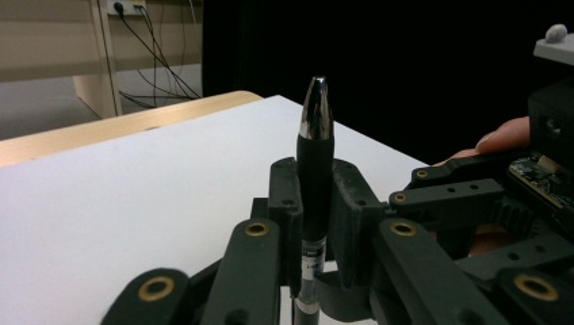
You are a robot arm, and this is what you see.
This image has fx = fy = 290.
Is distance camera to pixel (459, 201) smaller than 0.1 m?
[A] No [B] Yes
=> [A]
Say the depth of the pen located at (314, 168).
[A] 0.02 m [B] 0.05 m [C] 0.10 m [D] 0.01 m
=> [C]
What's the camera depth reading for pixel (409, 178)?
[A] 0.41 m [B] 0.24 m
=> [A]
